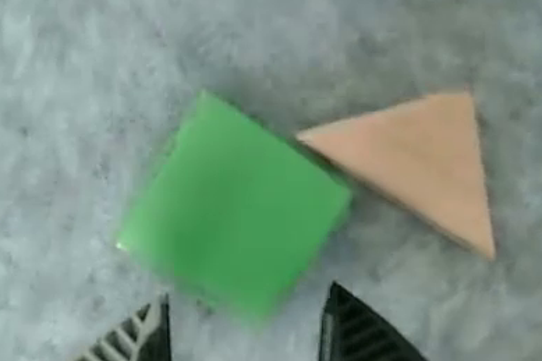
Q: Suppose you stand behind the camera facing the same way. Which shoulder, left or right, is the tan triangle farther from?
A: left
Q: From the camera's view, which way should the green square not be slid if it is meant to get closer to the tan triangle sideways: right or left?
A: left
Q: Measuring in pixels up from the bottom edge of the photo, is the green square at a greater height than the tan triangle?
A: no
